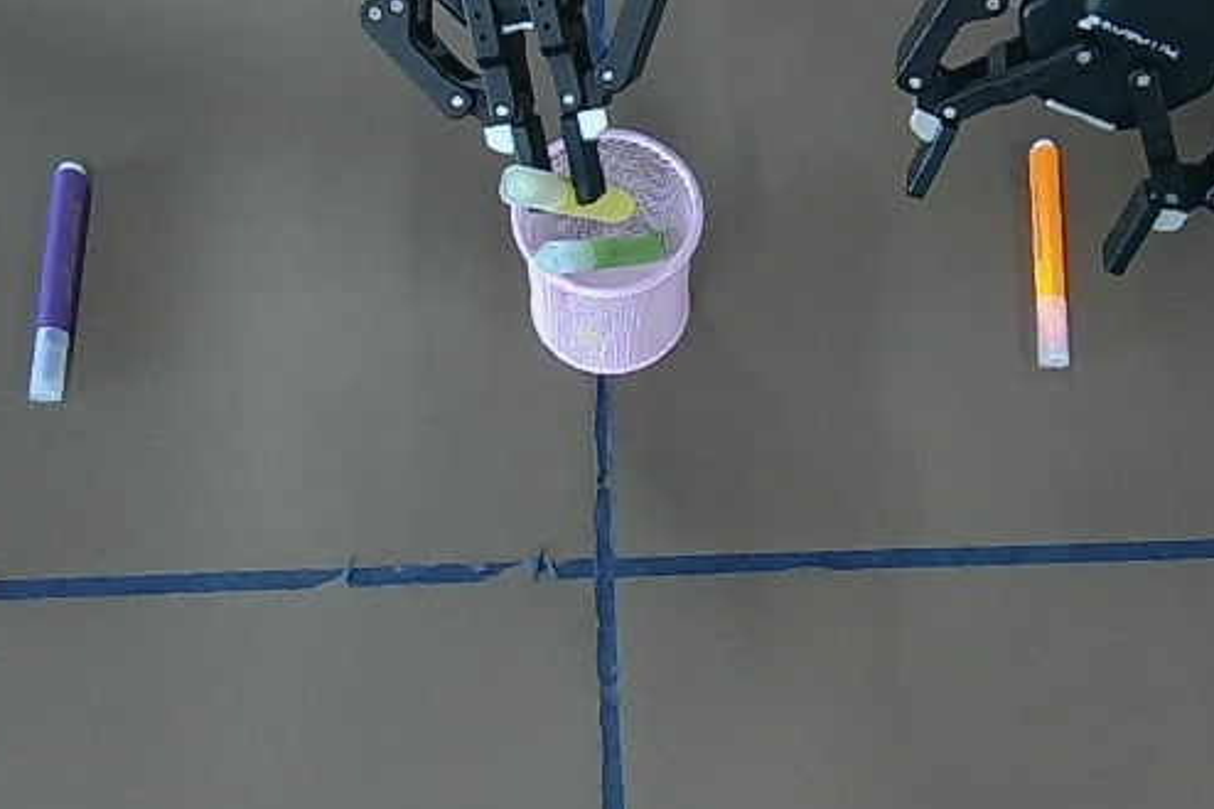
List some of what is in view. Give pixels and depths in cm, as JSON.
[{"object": "purple highlighter pen", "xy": [65, 249], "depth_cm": 88.3}]
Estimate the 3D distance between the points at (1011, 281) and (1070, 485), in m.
0.120
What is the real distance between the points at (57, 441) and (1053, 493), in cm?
50.0
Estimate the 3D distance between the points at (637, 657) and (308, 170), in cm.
32.2
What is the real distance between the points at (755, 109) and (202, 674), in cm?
41.7
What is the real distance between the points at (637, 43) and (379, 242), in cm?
28.4
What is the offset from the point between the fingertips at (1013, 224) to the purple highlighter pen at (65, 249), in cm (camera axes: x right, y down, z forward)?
-46.6, 0.0, 16.0
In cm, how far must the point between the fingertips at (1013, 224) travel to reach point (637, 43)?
18.0
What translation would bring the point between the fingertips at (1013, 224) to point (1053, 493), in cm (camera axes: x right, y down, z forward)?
4.3, 12.4, 13.5
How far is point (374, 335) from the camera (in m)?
0.882
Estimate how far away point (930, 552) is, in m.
0.842
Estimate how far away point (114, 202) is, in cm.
90.3
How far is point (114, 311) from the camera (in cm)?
88.0
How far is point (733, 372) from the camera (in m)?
0.882
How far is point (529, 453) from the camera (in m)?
0.856
